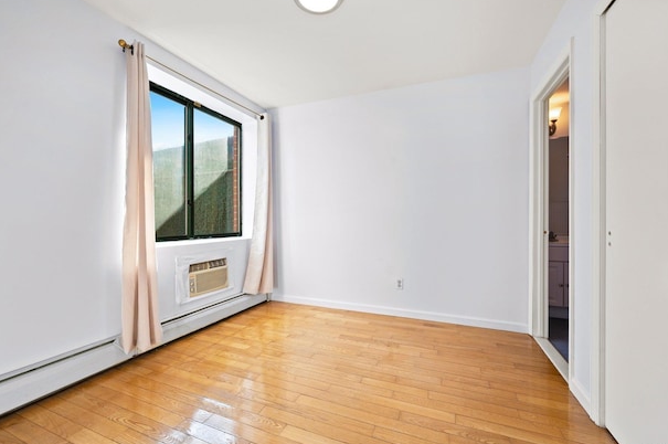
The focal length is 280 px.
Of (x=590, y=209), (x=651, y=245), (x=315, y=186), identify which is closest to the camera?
(x=651, y=245)

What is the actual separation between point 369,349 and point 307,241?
1.58m

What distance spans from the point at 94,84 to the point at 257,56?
4.10 feet

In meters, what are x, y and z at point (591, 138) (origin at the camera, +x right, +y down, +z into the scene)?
(1.36, -0.44, 1.49)

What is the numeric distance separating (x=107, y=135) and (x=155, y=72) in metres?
0.82

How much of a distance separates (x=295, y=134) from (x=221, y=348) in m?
2.53

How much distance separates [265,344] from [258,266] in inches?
44.5

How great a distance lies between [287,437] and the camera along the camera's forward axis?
1.38 m

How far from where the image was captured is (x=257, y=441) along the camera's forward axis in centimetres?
136

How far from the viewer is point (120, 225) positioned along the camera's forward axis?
206 centimetres

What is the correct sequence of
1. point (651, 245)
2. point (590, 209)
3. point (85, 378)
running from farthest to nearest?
point (85, 378), point (590, 209), point (651, 245)

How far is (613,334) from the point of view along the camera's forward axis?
1.36 meters

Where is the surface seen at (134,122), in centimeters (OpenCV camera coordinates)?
(-146, -73, 202)

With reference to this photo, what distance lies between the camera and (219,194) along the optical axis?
3439 millimetres

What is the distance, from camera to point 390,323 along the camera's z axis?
2919 mm

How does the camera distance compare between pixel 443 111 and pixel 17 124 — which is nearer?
pixel 17 124

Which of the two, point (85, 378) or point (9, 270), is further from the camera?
point (85, 378)

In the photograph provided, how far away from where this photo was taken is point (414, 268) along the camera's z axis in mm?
3026

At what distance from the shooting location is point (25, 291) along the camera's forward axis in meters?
1.59

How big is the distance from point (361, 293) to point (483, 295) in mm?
1250

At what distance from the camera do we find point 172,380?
6.16 ft

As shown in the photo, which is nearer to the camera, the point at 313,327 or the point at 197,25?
the point at 197,25

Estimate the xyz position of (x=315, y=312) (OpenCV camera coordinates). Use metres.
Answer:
(-0.22, 1.04, 3.27)
